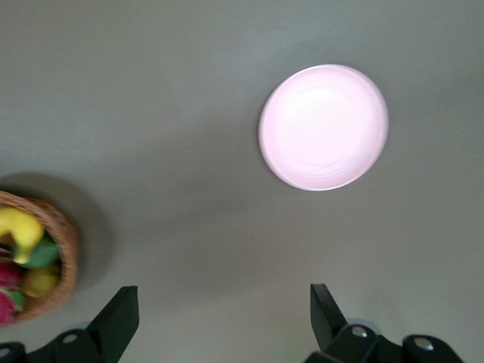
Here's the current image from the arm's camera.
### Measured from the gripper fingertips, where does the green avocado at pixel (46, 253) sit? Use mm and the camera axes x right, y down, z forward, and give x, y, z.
[-304, 54, 299]

